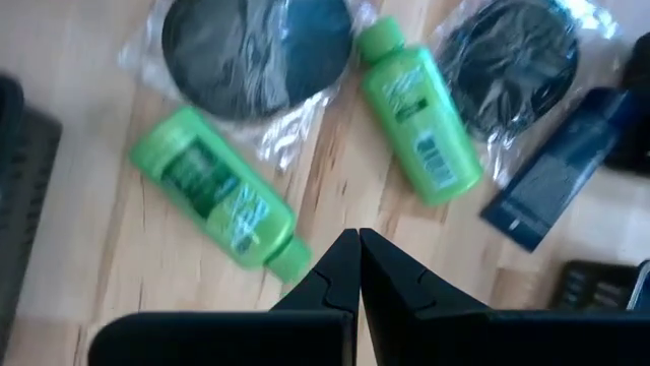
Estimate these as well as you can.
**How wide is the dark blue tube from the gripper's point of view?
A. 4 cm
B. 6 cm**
A

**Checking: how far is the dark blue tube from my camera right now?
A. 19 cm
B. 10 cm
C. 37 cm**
A

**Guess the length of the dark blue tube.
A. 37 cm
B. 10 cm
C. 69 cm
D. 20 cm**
B

